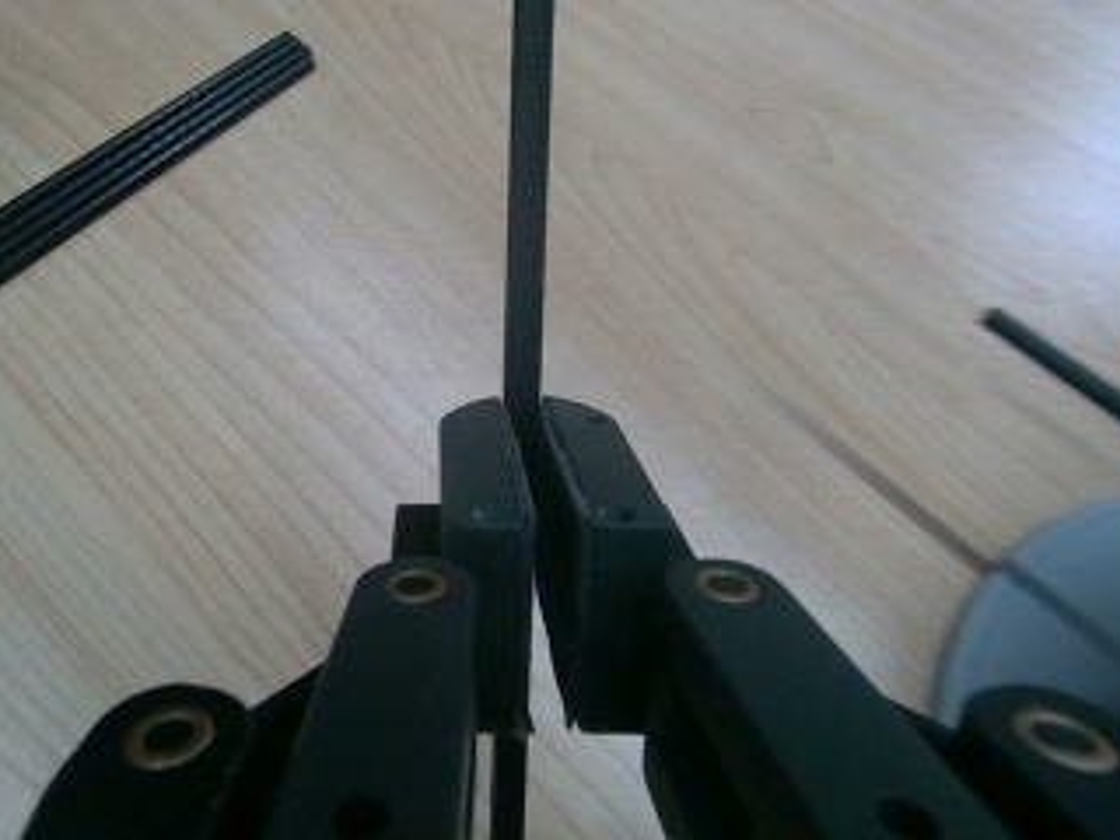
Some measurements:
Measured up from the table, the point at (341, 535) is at 0.0 cm.
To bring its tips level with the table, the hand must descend 8.2 cm.
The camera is 18.8 cm above the table.
